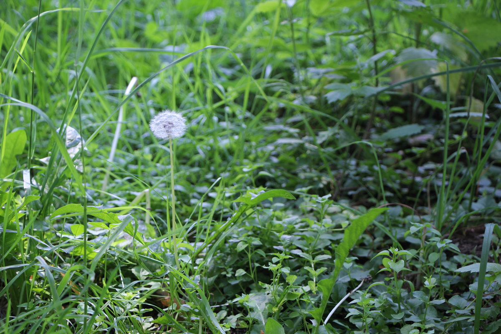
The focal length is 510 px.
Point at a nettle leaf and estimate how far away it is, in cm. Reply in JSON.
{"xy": [401, 132], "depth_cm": 81.6}
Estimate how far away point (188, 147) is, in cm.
99.4
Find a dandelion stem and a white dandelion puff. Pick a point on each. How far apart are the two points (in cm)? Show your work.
Dandelion stem: pixel (173, 204), depth ≈ 54.4 cm
White dandelion puff: pixel (168, 125), depth ≈ 56.9 cm
Offset in the image plane ≈ 8.7 cm
Depth offset = 56.9 - 54.4 = 2.5 cm
Distance = √(offset in the image plane² + depth offset²) = √(8.7² + 2.5²) = 9.1 cm
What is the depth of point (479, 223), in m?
0.747
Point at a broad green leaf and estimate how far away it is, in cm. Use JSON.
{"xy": [89, 211], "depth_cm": 52.1}
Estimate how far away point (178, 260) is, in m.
0.559
